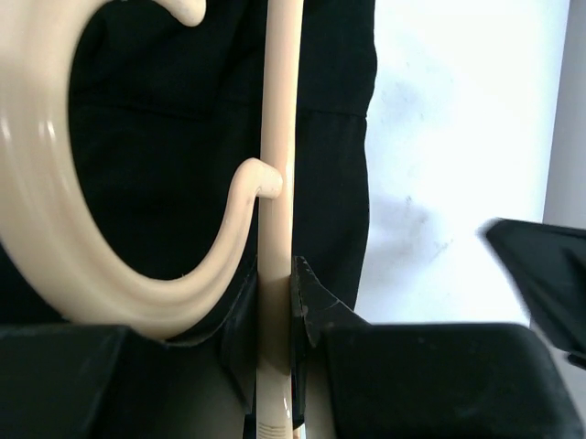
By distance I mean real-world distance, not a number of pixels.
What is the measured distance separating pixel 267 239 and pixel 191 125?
10.2 centimetres

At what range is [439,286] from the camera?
0.384m

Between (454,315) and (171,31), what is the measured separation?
0.394 m

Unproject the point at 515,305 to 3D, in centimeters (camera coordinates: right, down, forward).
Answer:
(32.7, 12.1, 52.9)

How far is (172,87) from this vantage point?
17.9cm

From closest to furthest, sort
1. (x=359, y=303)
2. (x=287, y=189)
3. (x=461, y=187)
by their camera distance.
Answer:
(x=287, y=189) < (x=359, y=303) < (x=461, y=187)

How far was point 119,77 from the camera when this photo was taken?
16.4 centimetres

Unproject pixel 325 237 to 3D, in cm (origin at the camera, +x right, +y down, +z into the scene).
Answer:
(2.1, 0.9, 25.5)

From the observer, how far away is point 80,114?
161mm

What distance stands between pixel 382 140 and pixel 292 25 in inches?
7.62

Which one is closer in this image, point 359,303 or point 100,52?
point 100,52

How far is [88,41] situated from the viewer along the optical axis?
0.154 metres

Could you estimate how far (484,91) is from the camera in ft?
1.359

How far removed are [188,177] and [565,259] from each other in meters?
0.201

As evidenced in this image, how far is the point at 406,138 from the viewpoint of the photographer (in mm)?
323

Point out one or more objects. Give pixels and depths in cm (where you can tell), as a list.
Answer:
- curved hook [55, 229]
- straight tan bar [277, 137]: 12.1 cm
- black cloth [165, 137]: 18.2 cm

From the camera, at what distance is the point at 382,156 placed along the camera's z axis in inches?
11.95

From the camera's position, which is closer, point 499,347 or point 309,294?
point 499,347
